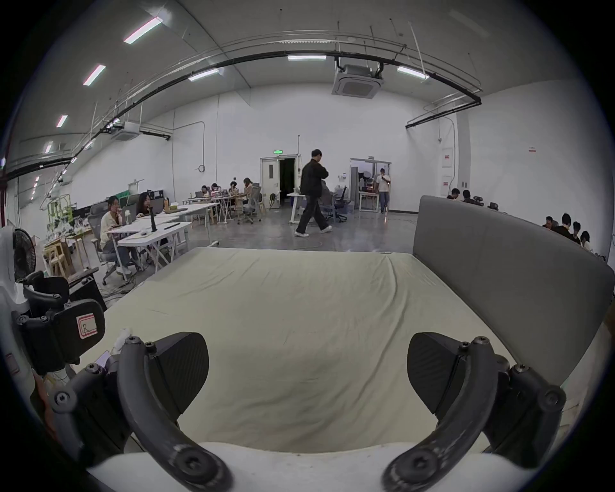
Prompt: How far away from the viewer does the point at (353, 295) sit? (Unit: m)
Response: 0.88 m

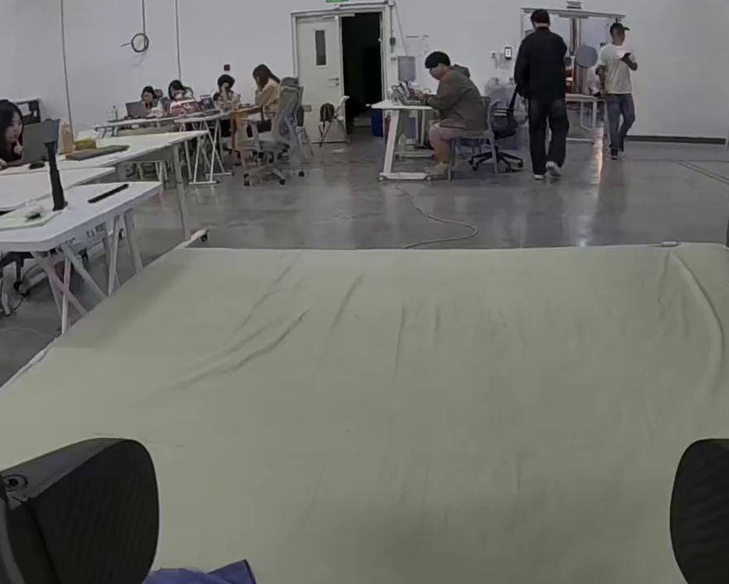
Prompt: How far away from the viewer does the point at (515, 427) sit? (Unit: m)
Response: 0.73 m

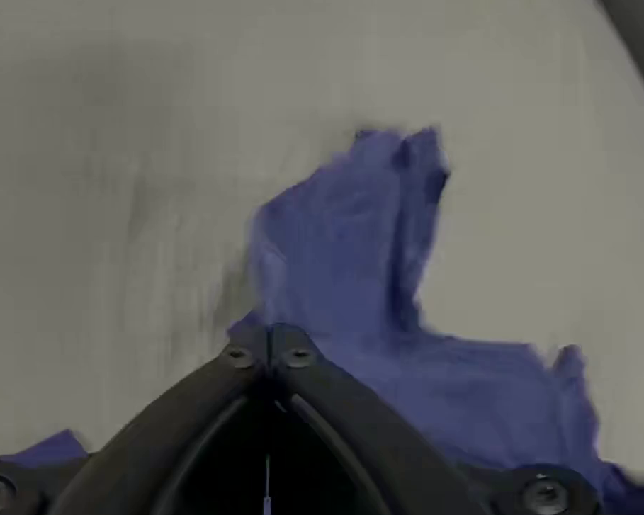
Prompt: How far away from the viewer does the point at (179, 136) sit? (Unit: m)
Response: 0.27 m

